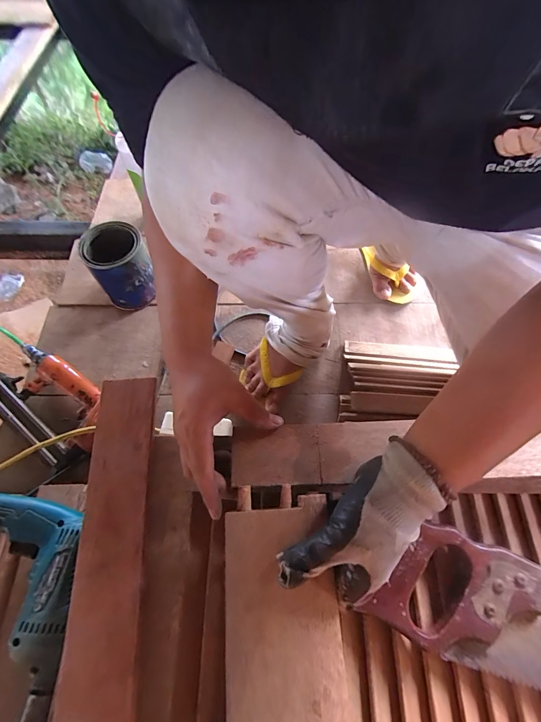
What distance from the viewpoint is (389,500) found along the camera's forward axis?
0.837 feet

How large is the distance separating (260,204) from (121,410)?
11.40 inches

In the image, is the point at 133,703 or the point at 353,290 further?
the point at 353,290

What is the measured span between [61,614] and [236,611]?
0.238m

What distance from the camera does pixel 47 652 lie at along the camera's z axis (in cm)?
35.4

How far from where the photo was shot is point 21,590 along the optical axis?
0.424 metres

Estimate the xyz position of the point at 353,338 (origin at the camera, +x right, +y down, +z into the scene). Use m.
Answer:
(0.160, -0.044, 0.637)

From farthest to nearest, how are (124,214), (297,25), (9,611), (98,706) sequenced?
(124,214), (9,611), (98,706), (297,25)

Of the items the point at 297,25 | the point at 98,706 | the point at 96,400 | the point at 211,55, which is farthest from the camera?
the point at 96,400

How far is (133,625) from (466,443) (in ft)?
1.090

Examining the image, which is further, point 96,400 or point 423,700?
point 96,400

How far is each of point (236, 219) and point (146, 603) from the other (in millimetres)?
349

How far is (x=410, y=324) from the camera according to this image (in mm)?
650

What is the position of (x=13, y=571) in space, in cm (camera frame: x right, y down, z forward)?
(-35.0, 28.6, 45.2)

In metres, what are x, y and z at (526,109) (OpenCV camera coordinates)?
(0.131, -0.128, 0.170)

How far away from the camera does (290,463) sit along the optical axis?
0.337 m

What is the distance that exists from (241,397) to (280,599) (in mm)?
175

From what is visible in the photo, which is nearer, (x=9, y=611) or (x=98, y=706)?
(x=98, y=706)

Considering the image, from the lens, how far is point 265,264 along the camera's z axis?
0.284m

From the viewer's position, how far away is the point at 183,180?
0.687 ft

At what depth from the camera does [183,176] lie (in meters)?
0.208

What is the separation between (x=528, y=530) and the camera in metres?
0.352

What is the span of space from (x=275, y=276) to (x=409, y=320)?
0.436 m
